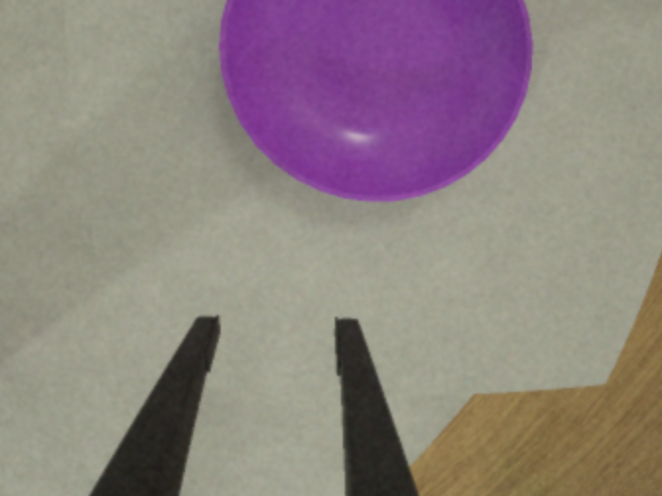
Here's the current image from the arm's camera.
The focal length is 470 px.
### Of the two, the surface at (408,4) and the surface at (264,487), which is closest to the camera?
surface at (408,4)

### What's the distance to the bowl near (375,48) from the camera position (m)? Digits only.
0.219

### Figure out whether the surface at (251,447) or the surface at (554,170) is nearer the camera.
surface at (554,170)

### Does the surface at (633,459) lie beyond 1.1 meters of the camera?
Yep

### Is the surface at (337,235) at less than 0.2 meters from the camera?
Nope

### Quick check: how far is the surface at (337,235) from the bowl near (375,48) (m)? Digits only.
0.109

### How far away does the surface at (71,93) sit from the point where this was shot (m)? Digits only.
0.228

